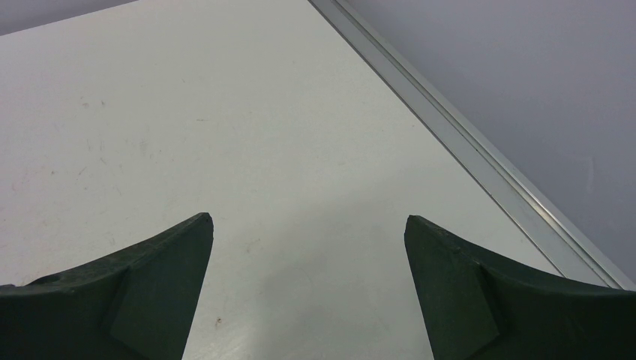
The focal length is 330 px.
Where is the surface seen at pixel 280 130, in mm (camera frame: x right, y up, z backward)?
(-32, 44, -297)

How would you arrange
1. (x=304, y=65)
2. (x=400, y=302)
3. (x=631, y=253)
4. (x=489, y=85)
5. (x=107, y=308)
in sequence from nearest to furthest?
(x=107, y=308)
(x=400, y=302)
(x=631, y=253)
(x=489, y=85)
(x=304, y=65)

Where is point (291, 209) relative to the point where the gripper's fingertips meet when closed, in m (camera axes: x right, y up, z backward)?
(-0.016, -0.005, -0.105)

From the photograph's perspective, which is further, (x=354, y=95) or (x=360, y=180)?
(x=354, y=95)

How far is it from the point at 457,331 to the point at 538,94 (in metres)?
0.24

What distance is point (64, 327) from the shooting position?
0.06m

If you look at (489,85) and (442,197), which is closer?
(442,197)

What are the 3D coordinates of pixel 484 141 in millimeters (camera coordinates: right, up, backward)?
(154, 35, -295)

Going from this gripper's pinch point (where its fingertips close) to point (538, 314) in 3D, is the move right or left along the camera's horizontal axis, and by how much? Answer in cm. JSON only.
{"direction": "right", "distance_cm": 4.6}

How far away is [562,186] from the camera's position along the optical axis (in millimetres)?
267

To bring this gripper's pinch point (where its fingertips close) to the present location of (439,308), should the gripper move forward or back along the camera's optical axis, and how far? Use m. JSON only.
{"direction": "back", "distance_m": 0.039}

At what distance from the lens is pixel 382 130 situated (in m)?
0.30

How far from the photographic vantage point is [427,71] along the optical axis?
35.8 cm

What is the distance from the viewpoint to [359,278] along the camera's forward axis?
0.23 m

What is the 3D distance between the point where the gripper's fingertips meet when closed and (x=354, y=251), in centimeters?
9.8

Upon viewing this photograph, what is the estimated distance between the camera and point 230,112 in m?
0.31

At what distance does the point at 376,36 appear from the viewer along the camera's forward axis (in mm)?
383

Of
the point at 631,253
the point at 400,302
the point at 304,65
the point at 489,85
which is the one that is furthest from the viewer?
the point at 304,65

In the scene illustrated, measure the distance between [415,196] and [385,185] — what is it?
2.6 centimetres

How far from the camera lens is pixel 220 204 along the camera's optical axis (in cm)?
25.7

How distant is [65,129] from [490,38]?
0.39m

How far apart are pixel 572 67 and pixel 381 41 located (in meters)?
0.20

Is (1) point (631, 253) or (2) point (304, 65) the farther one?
(2) point (304, 65)

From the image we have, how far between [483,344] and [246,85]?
0.999ft

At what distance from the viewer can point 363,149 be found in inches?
11.23

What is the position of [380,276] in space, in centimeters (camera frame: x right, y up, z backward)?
(4.5, -6.7, -22.6)

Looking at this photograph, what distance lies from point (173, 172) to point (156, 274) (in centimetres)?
19.6
